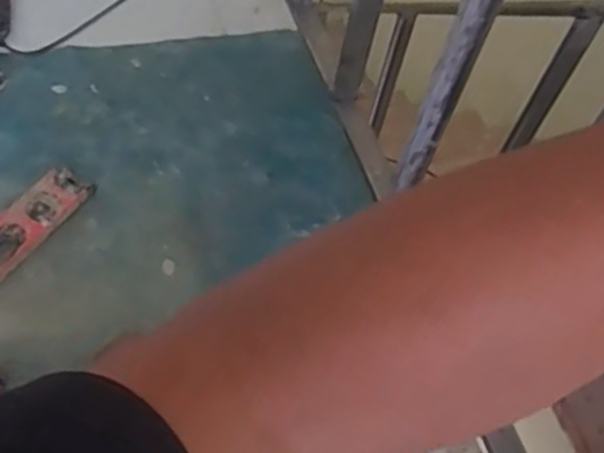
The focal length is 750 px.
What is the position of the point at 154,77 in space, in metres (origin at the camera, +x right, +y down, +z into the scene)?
(-0.232, -0.234, 1.155)

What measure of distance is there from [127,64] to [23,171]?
0.253 meters

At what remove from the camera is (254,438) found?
0.736 ft

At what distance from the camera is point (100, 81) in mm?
1137

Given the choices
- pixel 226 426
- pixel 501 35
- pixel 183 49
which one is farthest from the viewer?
pixel 183 49

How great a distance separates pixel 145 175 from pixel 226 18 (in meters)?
0.354

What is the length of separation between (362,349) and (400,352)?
11 millimetres

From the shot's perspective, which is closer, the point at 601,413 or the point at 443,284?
the point at 443,284

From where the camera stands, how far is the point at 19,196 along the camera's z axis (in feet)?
3.257

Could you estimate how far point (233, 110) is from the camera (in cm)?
113.5

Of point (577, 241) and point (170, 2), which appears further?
point (170, 2)

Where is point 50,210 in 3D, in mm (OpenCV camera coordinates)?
(-336, -22, 988)

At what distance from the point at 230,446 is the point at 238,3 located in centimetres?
113.9

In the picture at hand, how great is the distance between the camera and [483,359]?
0.228 metres

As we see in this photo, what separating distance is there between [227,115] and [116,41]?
0.791 ft

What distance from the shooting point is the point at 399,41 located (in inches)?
52.13

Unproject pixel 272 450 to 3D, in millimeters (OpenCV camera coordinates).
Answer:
(-9, 66, 229)

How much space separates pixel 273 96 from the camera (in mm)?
1147

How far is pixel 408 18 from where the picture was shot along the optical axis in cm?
129.9

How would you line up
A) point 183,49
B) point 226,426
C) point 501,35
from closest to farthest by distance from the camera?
point 226,426, point 501,35, point 183,49

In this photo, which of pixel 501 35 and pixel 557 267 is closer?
pixel 557 267

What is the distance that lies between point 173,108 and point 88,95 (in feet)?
0.435

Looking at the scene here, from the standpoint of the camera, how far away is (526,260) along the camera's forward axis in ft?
0.719
